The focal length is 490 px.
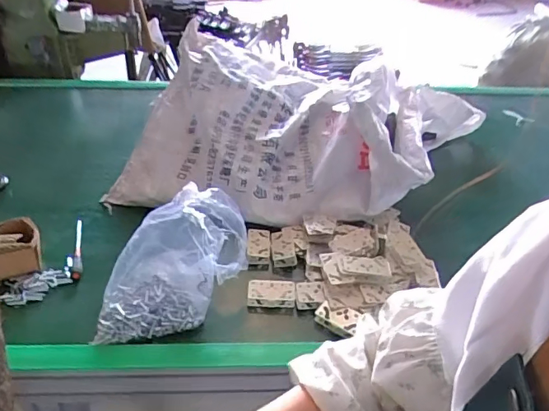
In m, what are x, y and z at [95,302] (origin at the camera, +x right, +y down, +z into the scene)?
(-0.291, 0.157, 0.799)

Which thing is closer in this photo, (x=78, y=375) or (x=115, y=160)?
(x=78, y=375)

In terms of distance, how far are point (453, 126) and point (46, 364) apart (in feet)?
3.60

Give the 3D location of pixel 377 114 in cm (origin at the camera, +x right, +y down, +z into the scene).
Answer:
(20.4, -18.0, 97.6)

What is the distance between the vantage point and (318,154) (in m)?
1.07

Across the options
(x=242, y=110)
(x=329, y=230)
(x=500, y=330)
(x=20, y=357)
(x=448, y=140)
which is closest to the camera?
(x=500, y=330)

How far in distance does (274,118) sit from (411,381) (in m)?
0.81

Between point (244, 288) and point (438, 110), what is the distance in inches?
28.56

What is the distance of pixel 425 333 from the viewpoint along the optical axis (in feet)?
1.19

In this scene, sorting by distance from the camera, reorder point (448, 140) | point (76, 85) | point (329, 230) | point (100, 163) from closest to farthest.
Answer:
1. point (329, 230)
2. point (100, 163)
3. point (448, 140)
4. point (76, 85)

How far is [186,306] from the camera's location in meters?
0.77

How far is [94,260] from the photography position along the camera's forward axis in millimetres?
872

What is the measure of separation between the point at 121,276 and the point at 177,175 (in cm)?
29.2

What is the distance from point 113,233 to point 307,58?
4.817 feet

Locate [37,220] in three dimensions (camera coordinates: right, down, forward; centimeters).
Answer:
(-44.6, 2.9, 92.6)

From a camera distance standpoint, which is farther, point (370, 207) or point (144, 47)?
point (144, 47)

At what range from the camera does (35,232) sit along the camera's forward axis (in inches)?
34.30

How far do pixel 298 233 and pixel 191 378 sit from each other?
34.0 cm

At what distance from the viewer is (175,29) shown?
2386 millimetres

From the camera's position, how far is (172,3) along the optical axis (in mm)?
2393

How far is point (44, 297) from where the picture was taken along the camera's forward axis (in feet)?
2.68

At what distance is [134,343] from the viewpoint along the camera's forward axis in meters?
0.73
